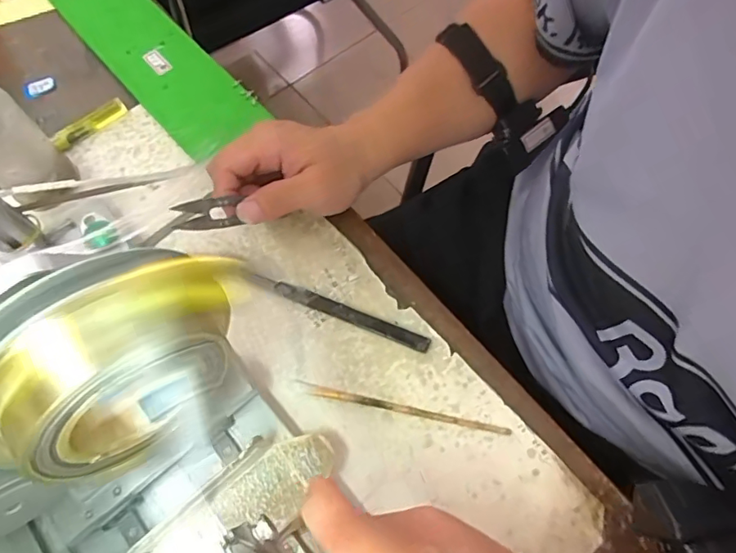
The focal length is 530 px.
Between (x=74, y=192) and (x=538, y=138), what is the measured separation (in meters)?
0.387

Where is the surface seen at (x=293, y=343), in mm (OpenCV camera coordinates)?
(-56, 51, 400)

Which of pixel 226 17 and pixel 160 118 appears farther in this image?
pixel 226 17

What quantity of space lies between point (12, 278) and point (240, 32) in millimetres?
861

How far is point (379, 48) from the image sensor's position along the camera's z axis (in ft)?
4.631

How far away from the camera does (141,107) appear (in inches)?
20.03

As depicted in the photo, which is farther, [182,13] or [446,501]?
[182,13]

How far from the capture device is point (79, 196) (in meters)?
0.430

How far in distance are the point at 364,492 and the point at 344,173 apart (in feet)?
0.746

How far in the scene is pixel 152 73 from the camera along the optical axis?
1.672 ft

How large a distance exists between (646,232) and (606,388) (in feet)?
0.407

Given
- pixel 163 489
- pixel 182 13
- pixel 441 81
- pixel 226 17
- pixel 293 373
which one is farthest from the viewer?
pixel 226 17

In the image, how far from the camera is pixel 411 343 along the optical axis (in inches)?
15.26

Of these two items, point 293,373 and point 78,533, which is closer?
point 78,533

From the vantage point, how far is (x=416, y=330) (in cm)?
40.0

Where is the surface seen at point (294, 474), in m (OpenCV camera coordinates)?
(-0.047, 0.127, 0.338)

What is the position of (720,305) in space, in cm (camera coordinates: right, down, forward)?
(18.5, 1.5, 27.7)

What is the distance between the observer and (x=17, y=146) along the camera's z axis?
40.7 centimetres

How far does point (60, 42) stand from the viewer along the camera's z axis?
0.550m

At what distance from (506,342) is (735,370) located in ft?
0.764

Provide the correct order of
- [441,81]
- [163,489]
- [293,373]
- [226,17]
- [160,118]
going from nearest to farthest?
[163,489], [293,373], [441,81], [160,118], [226,17]

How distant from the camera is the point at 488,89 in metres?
0.431

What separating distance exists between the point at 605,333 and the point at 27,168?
463 millimetres
